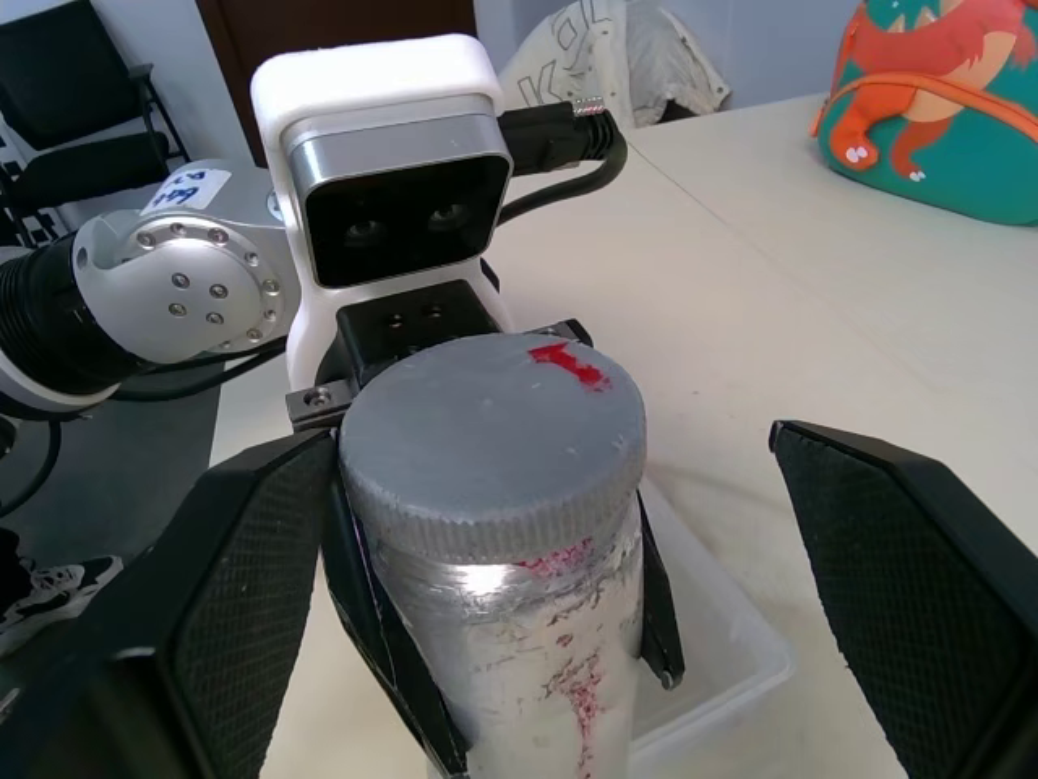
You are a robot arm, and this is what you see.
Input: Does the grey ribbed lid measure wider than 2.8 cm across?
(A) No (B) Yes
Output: B
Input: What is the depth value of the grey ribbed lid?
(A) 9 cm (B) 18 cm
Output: A
